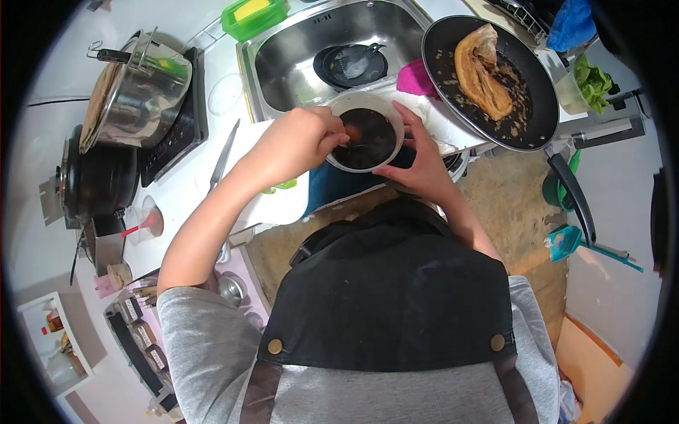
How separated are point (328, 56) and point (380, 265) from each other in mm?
575

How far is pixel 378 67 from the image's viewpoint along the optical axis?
1.539 ft

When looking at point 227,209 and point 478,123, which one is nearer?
point 227,209

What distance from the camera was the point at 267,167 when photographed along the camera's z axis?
0.676 ft

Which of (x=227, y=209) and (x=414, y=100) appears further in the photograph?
(x=414, y=100)

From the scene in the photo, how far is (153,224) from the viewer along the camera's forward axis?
0.494m

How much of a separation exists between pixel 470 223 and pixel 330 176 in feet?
0.805

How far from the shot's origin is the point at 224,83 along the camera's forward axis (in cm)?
40.0

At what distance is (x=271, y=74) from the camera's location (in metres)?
0.478

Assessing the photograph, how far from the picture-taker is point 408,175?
0.893ft

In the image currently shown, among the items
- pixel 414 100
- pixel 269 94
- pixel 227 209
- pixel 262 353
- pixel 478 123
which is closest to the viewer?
pixel 262 353

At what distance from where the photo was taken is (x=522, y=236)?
3.579 ft

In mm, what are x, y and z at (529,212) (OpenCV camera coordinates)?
(1341, -83, 1059)

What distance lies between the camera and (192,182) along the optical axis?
1.467ft

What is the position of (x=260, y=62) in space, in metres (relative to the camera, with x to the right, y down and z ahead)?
(-0.197, -0.421, 0.418)

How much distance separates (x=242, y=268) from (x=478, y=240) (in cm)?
148.4

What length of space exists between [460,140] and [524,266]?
1361 millimetres

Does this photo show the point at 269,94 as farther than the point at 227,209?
Yes

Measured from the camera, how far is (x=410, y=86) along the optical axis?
12.63 inches

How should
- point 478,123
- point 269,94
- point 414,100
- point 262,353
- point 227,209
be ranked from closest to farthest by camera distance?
point 262,353, point 227,209, point 478,123, point 414,100, point 269,94

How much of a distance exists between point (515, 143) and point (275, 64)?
60.7cm

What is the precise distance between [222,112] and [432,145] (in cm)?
45.5

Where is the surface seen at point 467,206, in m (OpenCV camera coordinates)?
(0.186, -0.025, 0.268)
